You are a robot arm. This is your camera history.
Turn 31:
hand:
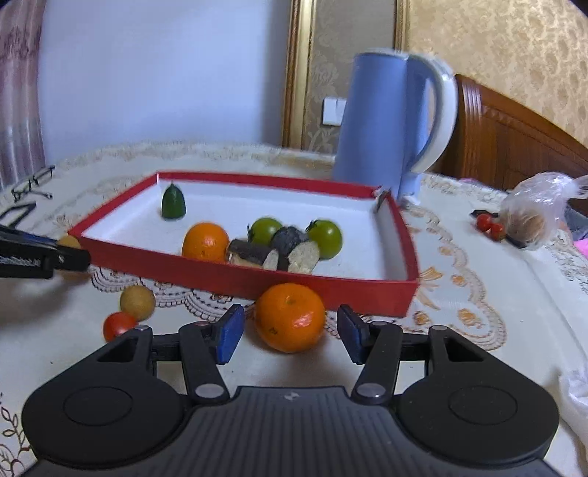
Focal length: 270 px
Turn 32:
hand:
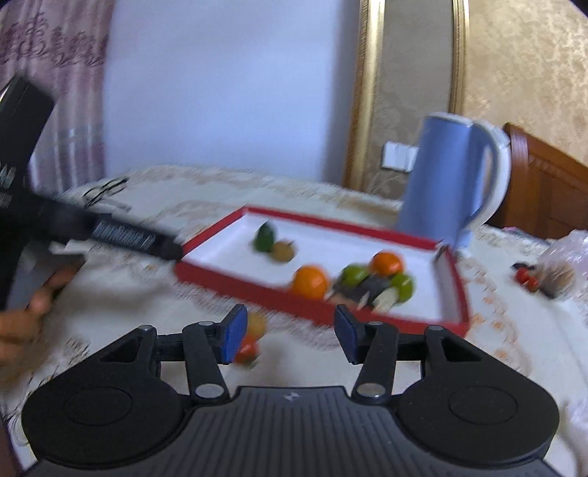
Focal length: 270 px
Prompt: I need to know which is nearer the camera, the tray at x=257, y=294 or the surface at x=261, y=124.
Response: the tray at x=257, y=294

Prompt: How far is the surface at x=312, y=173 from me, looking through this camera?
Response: 1.055 m

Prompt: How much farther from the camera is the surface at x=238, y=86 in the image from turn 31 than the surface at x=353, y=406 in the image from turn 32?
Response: 0.812 m

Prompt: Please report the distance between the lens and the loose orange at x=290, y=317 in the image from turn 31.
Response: 0.151 m

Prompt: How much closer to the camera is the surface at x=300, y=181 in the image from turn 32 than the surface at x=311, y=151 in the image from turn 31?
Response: 0.150 m

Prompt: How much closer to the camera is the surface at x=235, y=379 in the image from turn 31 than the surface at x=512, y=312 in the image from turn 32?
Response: 0.129 m

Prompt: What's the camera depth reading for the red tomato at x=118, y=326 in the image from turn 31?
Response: 0.140 m

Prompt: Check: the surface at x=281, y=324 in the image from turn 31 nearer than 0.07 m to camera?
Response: nope

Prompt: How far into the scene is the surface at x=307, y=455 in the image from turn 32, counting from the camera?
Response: 0.038 m

